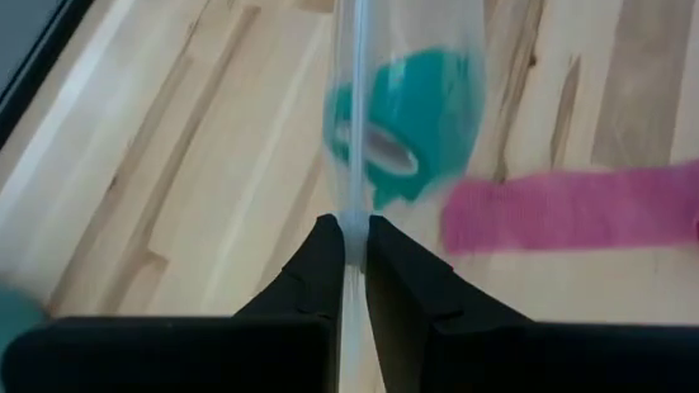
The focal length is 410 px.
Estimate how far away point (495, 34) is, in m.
0.362
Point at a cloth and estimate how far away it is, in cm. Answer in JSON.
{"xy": [633, 208], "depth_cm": 29.5}
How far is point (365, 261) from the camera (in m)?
0.093
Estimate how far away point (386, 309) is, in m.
0.078
